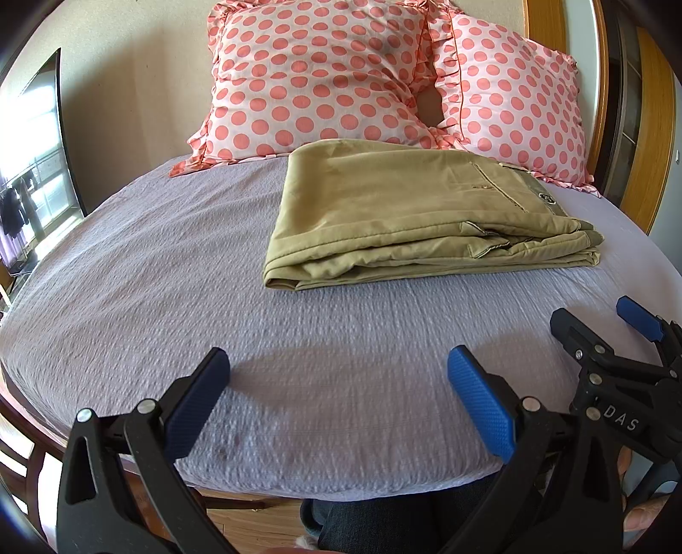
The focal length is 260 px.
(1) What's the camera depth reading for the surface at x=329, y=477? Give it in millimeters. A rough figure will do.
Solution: 77
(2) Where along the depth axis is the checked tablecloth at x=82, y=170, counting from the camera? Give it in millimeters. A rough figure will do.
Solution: not visible
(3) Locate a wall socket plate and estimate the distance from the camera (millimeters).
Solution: not in view
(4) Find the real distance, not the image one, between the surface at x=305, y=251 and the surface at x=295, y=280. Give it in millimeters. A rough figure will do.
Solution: 21
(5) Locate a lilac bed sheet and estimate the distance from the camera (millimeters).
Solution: x=170, y=272, 164 mm
